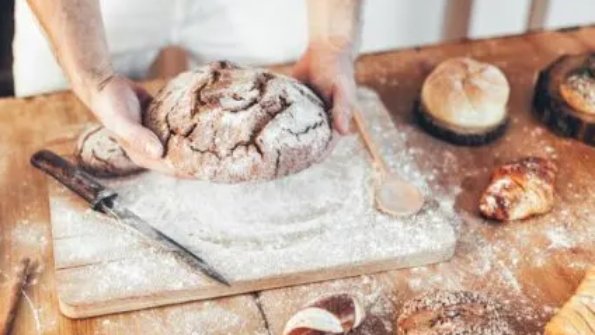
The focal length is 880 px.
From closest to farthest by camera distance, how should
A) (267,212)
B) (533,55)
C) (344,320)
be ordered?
(344,320)
(267,212)
(533,55)

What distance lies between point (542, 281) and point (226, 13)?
0.84 m

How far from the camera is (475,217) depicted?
133cm

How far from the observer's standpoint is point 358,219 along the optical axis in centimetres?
127

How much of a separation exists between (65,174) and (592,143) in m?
0.85

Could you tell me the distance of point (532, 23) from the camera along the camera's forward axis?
8.74 ft

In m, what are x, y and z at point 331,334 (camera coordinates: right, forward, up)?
(0.04, 1.06, -0.20)

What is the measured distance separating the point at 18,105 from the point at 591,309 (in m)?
0.97

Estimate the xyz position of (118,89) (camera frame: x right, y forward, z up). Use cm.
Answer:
(-26, 126, 11)

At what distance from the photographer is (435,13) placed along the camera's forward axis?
3.06 metres

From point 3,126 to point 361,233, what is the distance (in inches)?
25.4

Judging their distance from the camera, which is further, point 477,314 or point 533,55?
point 533,55

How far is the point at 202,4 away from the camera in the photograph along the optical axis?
174 centimetres

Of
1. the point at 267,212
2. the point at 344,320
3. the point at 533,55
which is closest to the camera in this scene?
the point at 344,320

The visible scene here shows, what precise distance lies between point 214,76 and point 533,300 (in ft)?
1.74

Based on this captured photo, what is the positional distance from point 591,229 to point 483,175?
0.18 m

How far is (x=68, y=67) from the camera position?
1272 mm

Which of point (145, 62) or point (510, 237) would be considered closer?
point (510, 237)

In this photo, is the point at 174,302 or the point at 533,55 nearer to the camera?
the point at 174,302

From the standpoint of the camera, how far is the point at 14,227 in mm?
1267

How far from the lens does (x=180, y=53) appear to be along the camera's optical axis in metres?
2.51

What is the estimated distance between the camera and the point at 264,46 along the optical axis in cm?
178

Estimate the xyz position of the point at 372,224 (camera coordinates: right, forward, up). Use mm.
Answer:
(105, 1266, -81)
